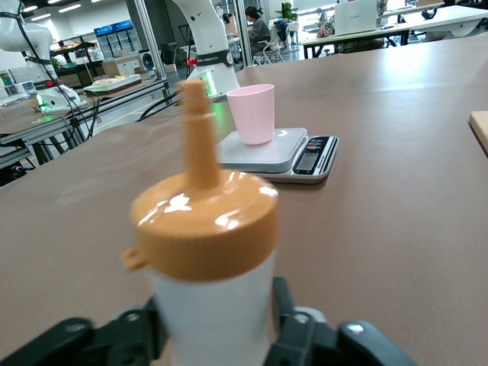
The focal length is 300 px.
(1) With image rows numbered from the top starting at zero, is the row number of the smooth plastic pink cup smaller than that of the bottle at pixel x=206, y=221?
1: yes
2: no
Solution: 1: yes
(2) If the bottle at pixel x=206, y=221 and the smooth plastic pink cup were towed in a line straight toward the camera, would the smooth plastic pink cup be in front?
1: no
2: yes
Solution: 1: no
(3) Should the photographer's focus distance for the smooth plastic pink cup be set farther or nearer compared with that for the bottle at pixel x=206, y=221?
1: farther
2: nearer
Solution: 1: farther
